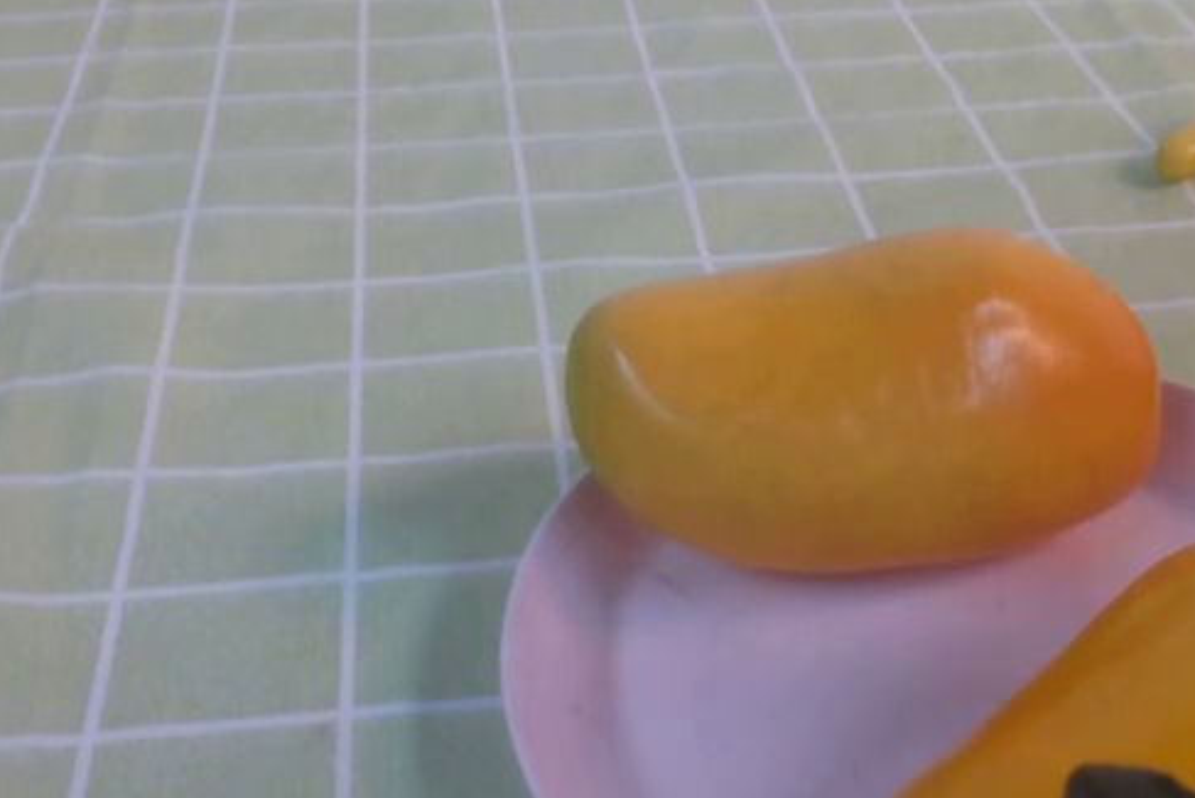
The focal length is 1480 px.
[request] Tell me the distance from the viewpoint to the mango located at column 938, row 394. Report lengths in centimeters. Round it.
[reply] Its depth is about 27 cm.
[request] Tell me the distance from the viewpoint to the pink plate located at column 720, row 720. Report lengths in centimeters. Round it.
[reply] Its depth is about 28 cm.
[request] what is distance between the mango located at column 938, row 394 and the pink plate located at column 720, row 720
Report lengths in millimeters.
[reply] Straight line: 72 mm.
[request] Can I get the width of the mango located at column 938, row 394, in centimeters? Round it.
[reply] Something like 6 cm.
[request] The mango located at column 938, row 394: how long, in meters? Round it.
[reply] 0.11 m end to end.
